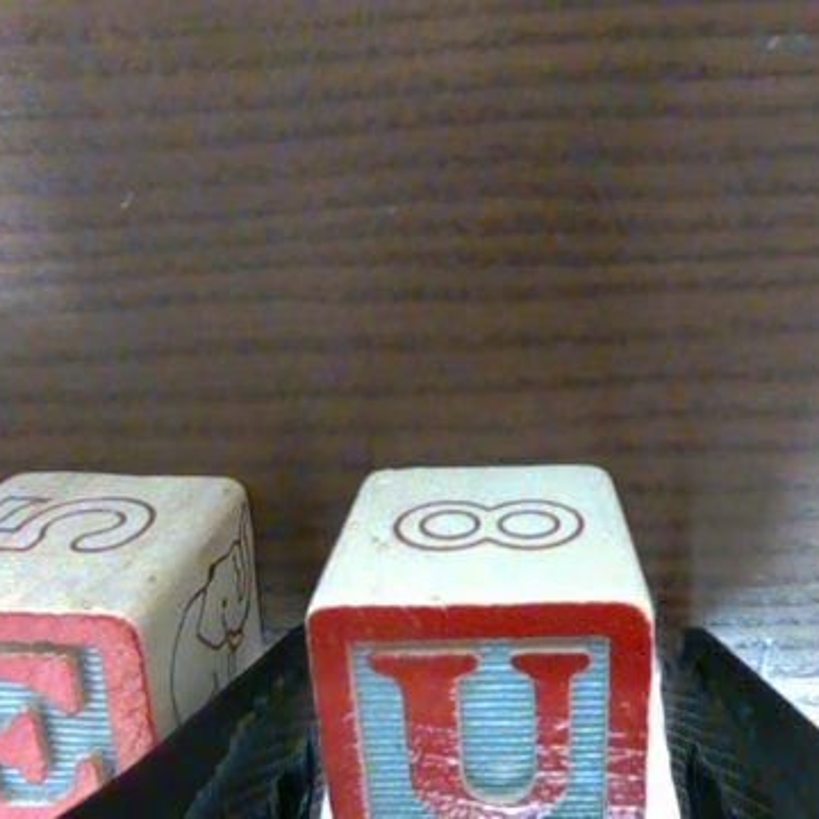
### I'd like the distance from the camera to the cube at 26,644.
That's 2.5 inches.

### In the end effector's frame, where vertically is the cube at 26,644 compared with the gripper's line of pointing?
You need 1.0 inches up.

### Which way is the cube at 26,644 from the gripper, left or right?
That's left.

